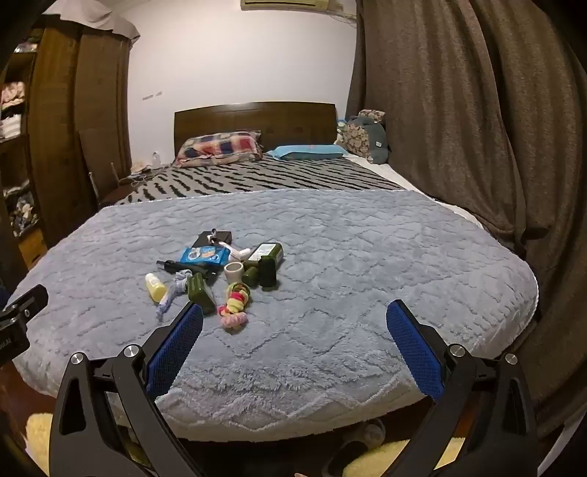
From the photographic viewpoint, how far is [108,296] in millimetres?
307

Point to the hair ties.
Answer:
(235, 305)

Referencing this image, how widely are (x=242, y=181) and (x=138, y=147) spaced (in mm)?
1568

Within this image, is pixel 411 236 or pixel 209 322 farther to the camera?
pixel 411 236

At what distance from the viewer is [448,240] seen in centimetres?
49.4

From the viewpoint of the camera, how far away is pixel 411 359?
0.078m

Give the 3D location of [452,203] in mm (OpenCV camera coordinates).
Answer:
(739, -173, 848)

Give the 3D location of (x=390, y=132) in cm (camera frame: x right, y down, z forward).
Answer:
(68.6, -76.7, 135.4)

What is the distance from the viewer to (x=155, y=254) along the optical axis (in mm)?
443

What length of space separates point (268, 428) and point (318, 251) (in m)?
0.335

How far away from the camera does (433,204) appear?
74.2 cm

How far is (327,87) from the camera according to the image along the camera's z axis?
173.0 cm

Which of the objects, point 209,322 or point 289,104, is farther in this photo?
point 289,104

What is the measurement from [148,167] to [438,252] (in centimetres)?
227.1

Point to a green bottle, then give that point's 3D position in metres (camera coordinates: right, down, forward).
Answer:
(200, 292), at (-0.127, 0.070, 0.287)

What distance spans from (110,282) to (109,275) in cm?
3.4

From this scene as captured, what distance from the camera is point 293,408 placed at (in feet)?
0.740

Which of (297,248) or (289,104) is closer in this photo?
(297,248)

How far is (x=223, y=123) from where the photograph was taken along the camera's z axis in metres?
1.715
